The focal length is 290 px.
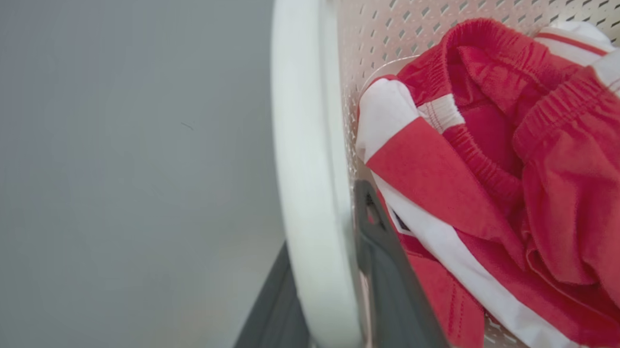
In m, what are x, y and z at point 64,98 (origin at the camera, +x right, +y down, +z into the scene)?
(-0.320, -0.098, 0.388)

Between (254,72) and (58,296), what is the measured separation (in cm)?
36.7

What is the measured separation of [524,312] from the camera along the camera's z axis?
12.5cm

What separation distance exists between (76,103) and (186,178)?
17.7cm

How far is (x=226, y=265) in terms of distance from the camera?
36.4 cm

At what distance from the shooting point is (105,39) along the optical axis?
398 millimetres

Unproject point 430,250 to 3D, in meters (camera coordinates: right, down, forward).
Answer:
(0.058, 0.037, 0.136)

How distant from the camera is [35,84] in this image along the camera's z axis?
0.391 metres

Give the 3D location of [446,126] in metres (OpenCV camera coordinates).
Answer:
(0.069, -0.024, 0.141)

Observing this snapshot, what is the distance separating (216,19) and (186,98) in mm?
118

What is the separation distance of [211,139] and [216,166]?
37 millimetres

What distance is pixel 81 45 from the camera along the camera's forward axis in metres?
0.397

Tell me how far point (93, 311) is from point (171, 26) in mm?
374

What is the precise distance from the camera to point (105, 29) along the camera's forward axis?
399mm

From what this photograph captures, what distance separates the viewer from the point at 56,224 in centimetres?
36.9

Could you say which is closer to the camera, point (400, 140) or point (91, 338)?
point (400, 140)

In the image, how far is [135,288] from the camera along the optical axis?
0.358m

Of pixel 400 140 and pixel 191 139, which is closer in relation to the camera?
pixel 400 140

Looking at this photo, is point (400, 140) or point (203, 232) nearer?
point (400, 140)

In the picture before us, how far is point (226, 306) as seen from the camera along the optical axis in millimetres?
356

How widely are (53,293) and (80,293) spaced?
0.033 m
